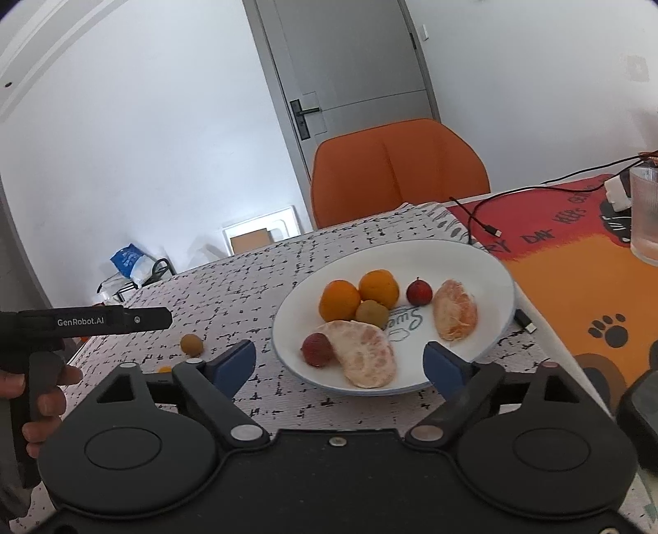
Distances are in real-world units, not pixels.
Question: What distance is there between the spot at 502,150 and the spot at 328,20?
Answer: They're about 119.7 cm apart.

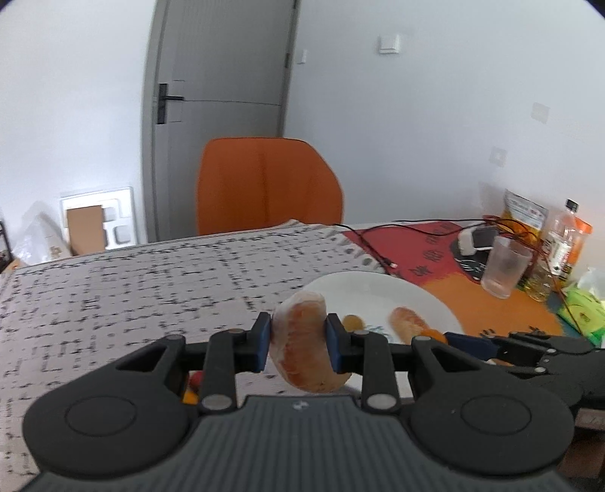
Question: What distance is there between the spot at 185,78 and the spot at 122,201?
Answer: They're about 79.3 cm apart.

